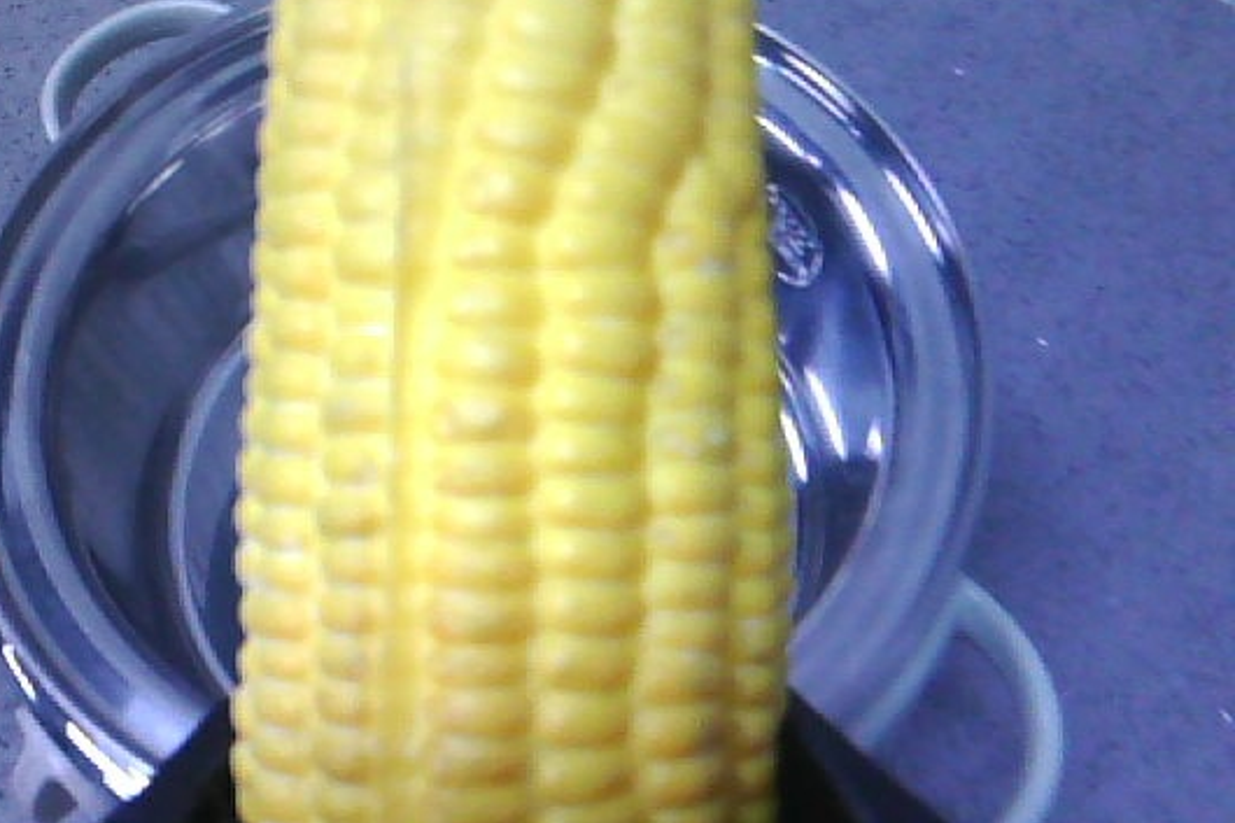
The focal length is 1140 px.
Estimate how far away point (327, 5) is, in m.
0.087
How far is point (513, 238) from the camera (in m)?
0.080
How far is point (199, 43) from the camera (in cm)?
31.1
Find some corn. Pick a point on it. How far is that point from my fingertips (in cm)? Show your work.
Where the fingertips would meet: at (511, 777), depth ≈ 11.7 cm
Corn: at (513, 514), depth ≈ 7.9 cm
Ahead = object depth - fingertip depth = 7.9 - 11.7 = -3.8 cm
Right of the fingertips ≈ -0.1 cm
Down from the fingertips ≈ -2.8 cm
Total distance = √(ahead² + right² + down²) = √((-3.8)² + (-0.1)² + (-2.8)²) = 4.7 cm
